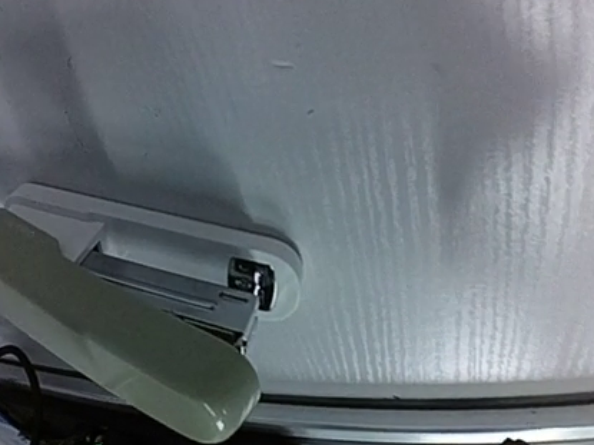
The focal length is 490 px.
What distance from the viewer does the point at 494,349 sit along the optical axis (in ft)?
0.493

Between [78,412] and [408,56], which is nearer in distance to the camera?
[408,56]

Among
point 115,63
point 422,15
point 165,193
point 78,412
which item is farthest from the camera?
point 78,412

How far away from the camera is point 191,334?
0.363 ft

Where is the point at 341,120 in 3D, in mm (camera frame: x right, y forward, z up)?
(11, 115, 24)

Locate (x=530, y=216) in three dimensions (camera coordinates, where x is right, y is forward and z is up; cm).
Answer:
(6.1, 11.8, 0.2)

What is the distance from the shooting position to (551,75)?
0.095 metres

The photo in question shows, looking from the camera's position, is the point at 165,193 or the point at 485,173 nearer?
the point at 485,173

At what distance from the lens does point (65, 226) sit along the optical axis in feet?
0.455

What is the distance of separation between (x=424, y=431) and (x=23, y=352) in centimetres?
21.0

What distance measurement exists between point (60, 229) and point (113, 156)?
2.8 cm

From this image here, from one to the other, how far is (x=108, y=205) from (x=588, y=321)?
0.157 metres

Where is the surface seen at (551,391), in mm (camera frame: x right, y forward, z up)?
(95, 158, -63)

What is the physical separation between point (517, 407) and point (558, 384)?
1.9cm

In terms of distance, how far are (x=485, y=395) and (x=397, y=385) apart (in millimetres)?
35

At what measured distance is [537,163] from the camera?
10.9 centimetres

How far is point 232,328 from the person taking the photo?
0.400ft

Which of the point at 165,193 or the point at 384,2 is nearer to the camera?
the point at 384,2

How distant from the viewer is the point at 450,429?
0.169 metres

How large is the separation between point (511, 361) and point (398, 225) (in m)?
0.070

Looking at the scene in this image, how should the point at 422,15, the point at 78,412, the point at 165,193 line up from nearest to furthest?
the point at 422,15, the point at 165,193, the point at 78,412

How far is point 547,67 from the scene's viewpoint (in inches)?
3.71

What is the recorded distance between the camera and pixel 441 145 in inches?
4.42
